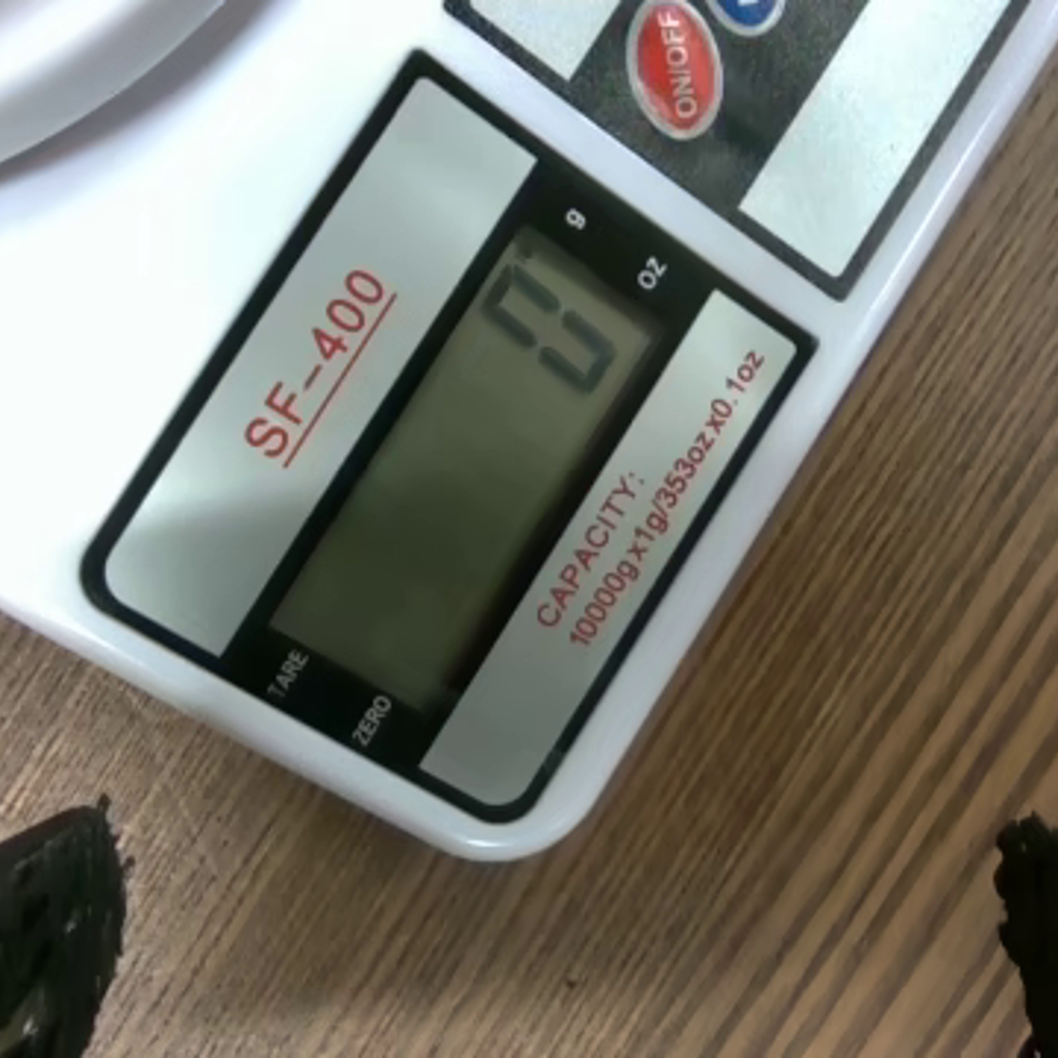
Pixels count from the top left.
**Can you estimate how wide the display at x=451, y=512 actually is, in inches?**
0.8

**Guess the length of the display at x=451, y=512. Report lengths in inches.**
2.0

